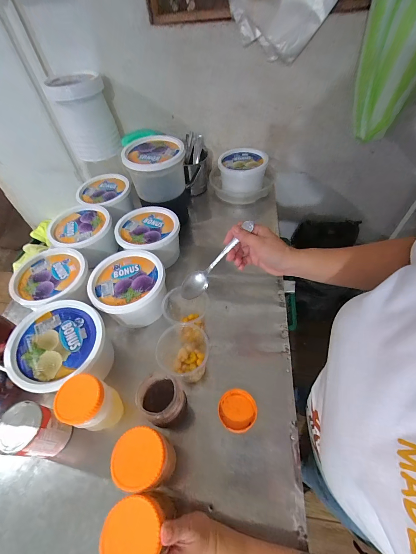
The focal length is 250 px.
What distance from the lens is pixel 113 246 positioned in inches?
28.80

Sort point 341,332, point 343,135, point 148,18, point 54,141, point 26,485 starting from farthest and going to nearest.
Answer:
1. point 54,141
2. point 343,135
3. point 148,18
4. point 26,485
5. point 341,332

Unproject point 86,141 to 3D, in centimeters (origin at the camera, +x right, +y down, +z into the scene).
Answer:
(-44.9, -50.3, 91.5)

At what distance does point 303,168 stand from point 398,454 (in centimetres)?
111.4

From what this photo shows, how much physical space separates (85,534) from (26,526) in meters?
0.102

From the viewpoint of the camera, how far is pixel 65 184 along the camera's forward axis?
4.533 ft

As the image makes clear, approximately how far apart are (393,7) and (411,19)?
79 mm

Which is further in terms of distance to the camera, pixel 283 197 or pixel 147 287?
pixel 283 197

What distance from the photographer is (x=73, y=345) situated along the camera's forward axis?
18.82 inches

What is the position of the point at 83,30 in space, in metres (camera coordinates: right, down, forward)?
(-0.410, -0.812, 0.813)

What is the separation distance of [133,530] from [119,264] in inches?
18.76

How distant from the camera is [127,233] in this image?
0.680 m

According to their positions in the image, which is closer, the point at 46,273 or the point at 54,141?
the point at 46,273

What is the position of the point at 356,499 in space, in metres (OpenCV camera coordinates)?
(0.127, 0.191, 0.212)

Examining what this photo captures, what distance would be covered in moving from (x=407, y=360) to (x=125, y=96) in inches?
43.78

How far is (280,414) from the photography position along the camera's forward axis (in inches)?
19.07

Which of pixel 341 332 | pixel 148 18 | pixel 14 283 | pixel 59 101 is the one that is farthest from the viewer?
pixel 59 101

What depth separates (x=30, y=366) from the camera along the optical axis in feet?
1.495

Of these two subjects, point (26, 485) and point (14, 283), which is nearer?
point (26, 485)

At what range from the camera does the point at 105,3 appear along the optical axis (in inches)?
28.81

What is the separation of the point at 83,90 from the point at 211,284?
2.506 ft

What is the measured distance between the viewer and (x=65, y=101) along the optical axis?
0.801 m

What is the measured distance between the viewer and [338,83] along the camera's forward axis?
0.816 meters
